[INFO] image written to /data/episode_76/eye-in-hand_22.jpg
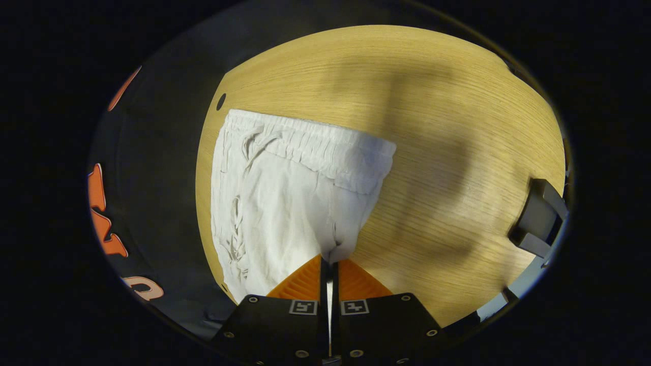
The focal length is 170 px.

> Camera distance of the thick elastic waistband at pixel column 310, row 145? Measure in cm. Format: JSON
{"value_cm": 14.4}
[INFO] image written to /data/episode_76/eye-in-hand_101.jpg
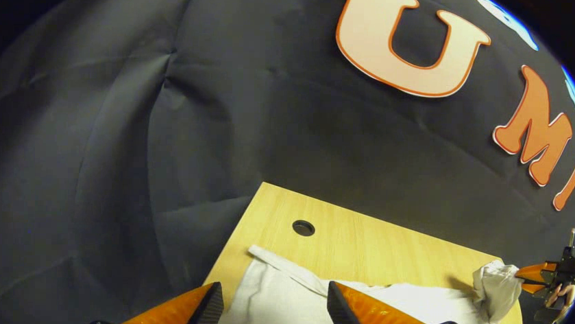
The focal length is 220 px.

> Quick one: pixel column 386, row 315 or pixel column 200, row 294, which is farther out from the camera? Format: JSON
{"value": "pixel column 200, row 294"}
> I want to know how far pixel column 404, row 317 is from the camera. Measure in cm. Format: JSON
{"value_cm": 7.2}
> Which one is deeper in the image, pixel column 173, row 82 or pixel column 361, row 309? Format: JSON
{"value": "pixel column 173, row 82"}
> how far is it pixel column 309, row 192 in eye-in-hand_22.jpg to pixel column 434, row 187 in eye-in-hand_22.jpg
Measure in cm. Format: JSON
{"value_cm": 10.2}
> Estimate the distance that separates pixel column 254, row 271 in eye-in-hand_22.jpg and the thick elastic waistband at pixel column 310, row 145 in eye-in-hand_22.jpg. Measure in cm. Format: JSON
{"value_cm": 22.9}
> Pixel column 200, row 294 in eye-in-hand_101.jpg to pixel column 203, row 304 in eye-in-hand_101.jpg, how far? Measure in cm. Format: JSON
{"value_cm": 1.2}
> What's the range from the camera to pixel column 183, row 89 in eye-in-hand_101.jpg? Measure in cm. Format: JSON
{"value_cm": 38.9}
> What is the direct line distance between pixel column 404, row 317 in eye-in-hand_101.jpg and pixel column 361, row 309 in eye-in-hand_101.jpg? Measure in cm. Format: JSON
{"value_cm": 2.6}
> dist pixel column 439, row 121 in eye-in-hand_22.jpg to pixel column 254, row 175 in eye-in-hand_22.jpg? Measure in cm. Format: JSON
{"value_cm": 20.7}
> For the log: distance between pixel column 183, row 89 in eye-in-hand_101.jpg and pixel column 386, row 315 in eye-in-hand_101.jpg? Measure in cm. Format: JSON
{"value_cm": 48.1}
